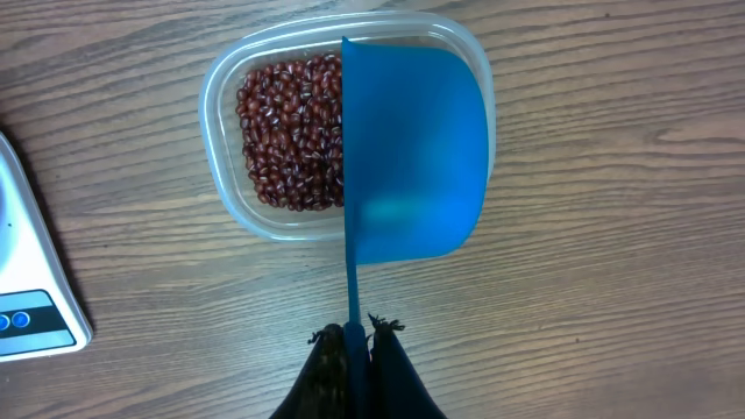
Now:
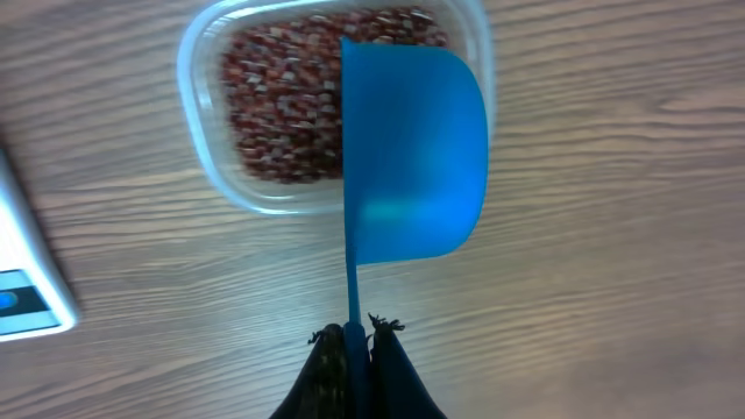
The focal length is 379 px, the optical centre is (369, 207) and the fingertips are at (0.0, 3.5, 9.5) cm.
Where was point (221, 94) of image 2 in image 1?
[239, 126]
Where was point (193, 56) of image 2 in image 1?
[214, 89]
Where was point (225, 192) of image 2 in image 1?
[237, 216]
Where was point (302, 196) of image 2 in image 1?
[311, 223]
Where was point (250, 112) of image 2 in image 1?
[266, 143]
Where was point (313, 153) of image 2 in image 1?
[324, 181]
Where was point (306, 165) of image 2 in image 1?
[316, 193]
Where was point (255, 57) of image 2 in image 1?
[272, 93]
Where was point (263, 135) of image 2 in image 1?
[277, 165]
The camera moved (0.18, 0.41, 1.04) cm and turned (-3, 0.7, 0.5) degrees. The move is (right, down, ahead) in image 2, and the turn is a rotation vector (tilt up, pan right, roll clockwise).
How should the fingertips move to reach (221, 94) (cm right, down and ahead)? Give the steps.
Same point in image 1: (239, 126)
Lens distortion: small
With the camera's turn undone = (239, 126) rotated by (3, -0.7, -0.5) degrees = (231, 106)
Shift in y = 106 − 94 = 12 px
Pixels from centre = 106 − 207 = -101 px
Depth = (focal length × move down − pixels from centre × move ahead) ÷ shift = (379 × 0.41 − (-101) × 1.04) ÷ 12 = (155.39 − (-105.04)) ÷ 12 = 260.43 ÷ 12 = 21.7 cm
Right of the camera = (x − centre x) × depth ÷ focal length = (221 − 369) × 21.7 ÷ 379 = -8.5 cm
Down from the camera = (y − centre y) × depth ÷ focal length = (94 − 207) × 21.7 ÷ 379 = -6.5 cm
Offset = (right, down, depth) − fingertips = (-8.5, -6.5, 21.7) − (0.0, 3.5, 9.5) = (-8.5, -10.0, 12.2) cm
Between the fingers? no
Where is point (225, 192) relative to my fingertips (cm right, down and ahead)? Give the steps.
Same point in image 1: (237, 216)
Lens distortion: small
With the camera's turn undone = (237, 216) rotated by (3, -0.7, -0.5) degrees = (232, 197)
Shift in x = 232 − 225 = 7 px, too small to triangulate
Depth by eye ≈ 20.3 cm
Right of the camera = (x − centre x) × depth ÷ focal length = (225 − 369) × 20.3 ÷ 379 = -7.7 cm
Down from the camera = (y − centre y) × depth ÷ focal length = (192 − 207) × 20.3 ÷ 379 = -0.8 cm
Offset = (right, down, depth) − fingertips = (-7.7, -0.8, 20.3) − (0.0, 3.5, 9.5) = (-7.7, -4.3, 10.8) cm
Between the fingers? no
